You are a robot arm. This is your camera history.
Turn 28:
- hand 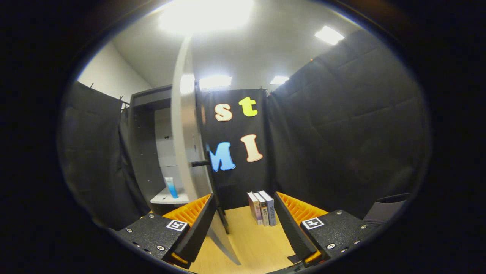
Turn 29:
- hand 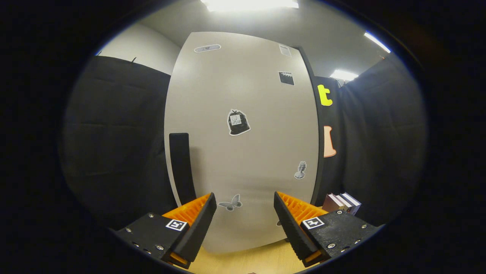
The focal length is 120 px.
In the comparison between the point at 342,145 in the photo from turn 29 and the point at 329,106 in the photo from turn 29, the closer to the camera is the point at 342,145 in the photo from turn 29.
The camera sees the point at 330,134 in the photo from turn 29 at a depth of 1018 millimetres.
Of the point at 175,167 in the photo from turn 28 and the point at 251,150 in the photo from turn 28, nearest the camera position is the point at 175,167 in the photo from turn 28.
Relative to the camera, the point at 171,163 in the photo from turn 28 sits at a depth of 719 millimetres.
